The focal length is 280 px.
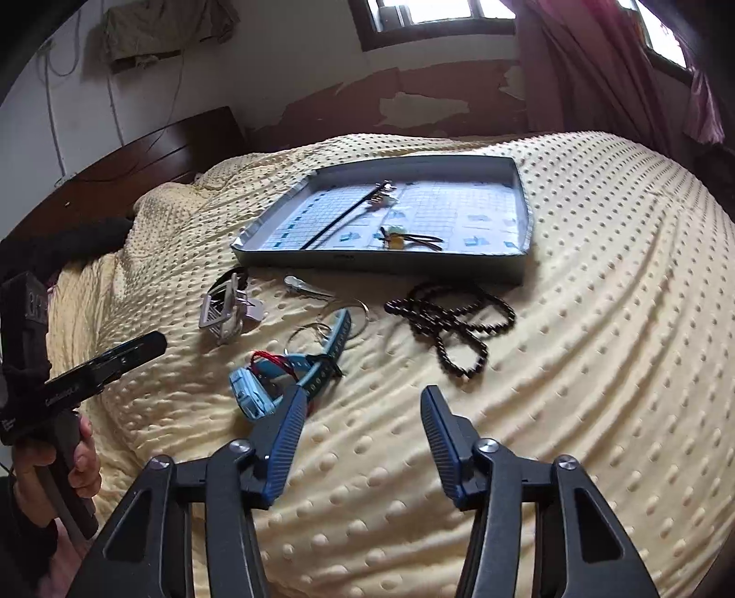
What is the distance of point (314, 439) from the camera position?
16.0cm

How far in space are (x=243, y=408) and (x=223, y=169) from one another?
0.990 meters

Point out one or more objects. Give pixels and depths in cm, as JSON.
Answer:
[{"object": "small corded charm", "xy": [400, 239], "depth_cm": 27.9}, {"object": "shallow grey tray", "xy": [381, 262], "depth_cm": 24.9}, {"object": "black stick-like hairpin", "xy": [332, 223], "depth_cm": 33.8}, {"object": "light-blue watch", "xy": [257, 391], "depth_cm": 17.8}, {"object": "bed", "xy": [597, 276], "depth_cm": 17.5}, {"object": "silvery clip", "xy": [303, 285], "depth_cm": 27.1}]

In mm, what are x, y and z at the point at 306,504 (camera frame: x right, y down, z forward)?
(-31, 101, 130)

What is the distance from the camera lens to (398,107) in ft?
3.053

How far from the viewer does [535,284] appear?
0.202 metres

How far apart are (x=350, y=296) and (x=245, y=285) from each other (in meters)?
0.129

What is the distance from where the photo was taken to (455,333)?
7.43 inches

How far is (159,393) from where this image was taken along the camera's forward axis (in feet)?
0.740

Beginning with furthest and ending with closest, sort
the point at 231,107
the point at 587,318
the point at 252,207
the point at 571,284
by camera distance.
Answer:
the point at 231,107, the point at 252,207, the point at 571,284, the point at 587,318

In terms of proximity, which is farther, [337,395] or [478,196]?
[478,196]

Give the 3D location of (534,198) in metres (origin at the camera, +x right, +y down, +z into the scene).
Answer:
(0.219, -0.156, 0.288)

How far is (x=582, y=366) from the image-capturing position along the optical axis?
0.440ft

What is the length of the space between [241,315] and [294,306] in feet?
0.167

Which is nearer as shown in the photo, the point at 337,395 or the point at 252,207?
the point at 337,395

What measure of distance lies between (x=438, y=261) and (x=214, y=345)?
21.5 cm

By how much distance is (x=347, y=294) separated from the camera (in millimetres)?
257

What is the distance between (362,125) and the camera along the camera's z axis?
3.464 feet
